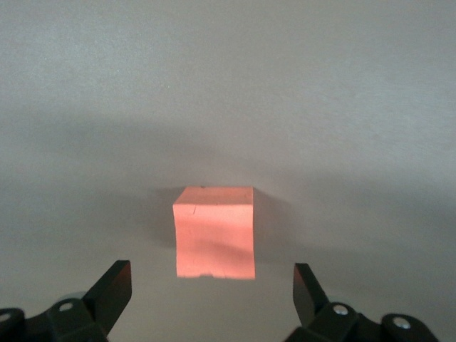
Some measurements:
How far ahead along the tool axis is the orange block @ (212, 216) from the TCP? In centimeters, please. 4.3
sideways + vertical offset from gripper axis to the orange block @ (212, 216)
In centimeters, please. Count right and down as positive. [-0.3, -2.7]
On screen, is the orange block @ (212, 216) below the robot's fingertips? no
